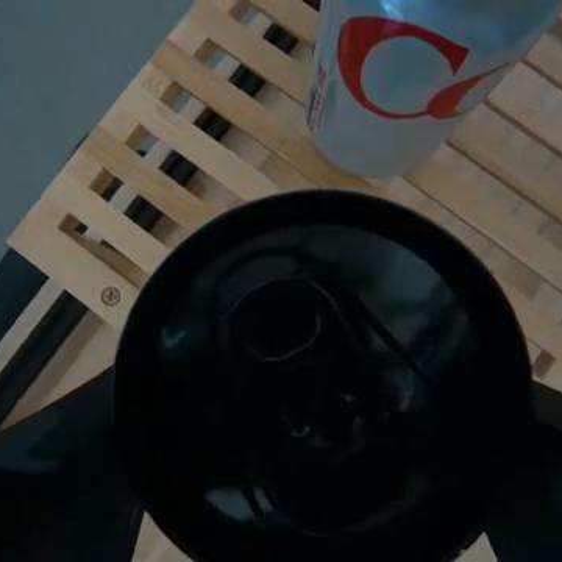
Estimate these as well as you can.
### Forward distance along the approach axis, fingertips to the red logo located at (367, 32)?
5.3 cm.

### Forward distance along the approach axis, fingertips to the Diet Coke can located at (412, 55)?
4.9 cm.

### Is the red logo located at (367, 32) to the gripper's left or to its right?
Right, that's it.

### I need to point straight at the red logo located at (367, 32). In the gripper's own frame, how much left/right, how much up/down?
To center the red logo located at (367, 32) on the tool axis, the gripper moves 1.6 cm to the right and 7.3 cm up.

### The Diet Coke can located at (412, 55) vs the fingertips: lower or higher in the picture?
In the picture, the Diet Coke can located at (412, 55) appears higher than the fingertips.

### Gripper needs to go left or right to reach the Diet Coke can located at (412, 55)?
Right, no doubt.

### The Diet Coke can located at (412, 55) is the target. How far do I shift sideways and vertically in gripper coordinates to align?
You'd move 2.8 cm to the right and 6.7 cm up.

